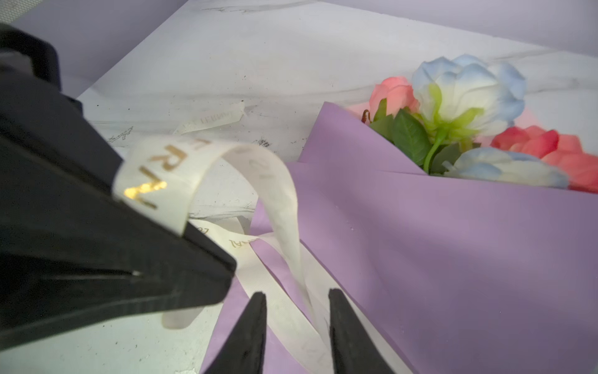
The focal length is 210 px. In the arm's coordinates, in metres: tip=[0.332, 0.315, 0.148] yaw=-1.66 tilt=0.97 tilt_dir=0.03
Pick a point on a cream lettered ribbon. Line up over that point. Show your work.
Cream lettered ribbon: at (160, 174)
Spot straight below the gripper: (314, 300)
Error right in the picture ≈ -0.025 m
Error up in the picture ≈ 0.028 m
Picture right, in the arm's axes = (cos(yaw), sin(yaw)) = (cos(-1.66), sin(-1.66)) = (-0.089, -0.996)
Picture up, in the arm's axes = (-sin(yaw), cos(yaw)) = (0.996, -0.089)
Move = error right * picture right + error up * picture up = -0.025 * (-0.089, -0.996) + 0.028 * (0.996, -0.089) = (0.030, 0.022) m
New position = tip + move = (0.332, 0.315) + (0.030, 0.022) = (0.362, 0.337) m
Length of the move = sqrt(0.030^2 + 0.022^2) = 0.037 m
Lined up to begin with (within 0.02 m)? 0.037 >= 0.02, so no
